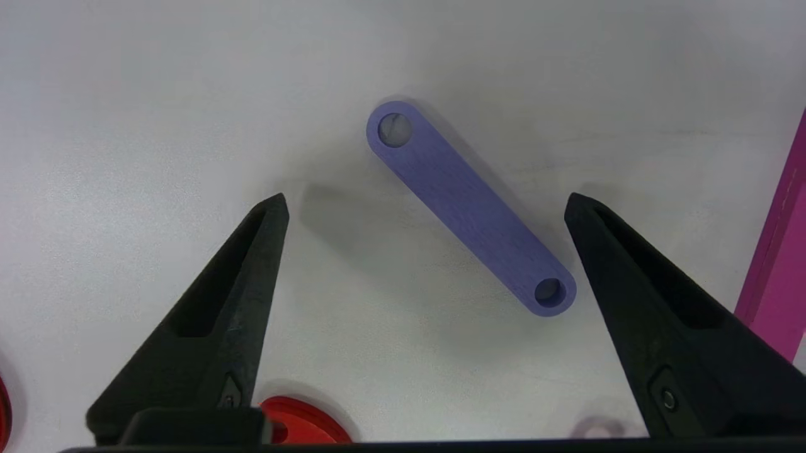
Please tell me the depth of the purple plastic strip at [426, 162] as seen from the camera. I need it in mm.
124 mm.
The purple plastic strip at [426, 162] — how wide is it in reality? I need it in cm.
2 cm.
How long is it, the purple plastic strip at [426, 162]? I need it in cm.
9 cm.
